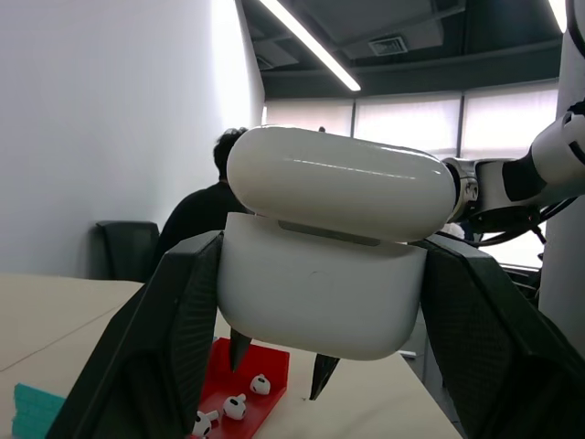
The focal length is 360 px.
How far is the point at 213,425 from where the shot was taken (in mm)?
273

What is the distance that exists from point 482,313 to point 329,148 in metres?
0.04

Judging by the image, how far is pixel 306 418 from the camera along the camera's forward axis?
1.013ft

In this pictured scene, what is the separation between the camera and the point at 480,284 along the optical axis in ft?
0.22

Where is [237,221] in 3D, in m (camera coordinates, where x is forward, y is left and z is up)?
(0.088, 0.013, 0.000)

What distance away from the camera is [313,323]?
84 mm

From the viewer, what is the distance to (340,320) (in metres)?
0.08

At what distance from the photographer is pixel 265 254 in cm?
8.6

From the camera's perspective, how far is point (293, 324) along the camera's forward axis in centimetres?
8.4

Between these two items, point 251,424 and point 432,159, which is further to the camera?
point 251,424

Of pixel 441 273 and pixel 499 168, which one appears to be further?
pixel 499 168

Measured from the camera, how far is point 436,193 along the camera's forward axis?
7.4 centimetres

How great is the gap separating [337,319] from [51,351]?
429 millimetres

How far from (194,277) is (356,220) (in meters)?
0.04

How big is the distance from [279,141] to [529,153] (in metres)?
0.34

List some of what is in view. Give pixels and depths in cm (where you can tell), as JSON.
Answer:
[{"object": "case", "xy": [334, 265], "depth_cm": 8.4}, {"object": "person", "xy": [205, 214]}]

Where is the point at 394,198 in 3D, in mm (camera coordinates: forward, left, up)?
(74, -21, 5)

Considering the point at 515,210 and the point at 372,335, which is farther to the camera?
the point at 515,210
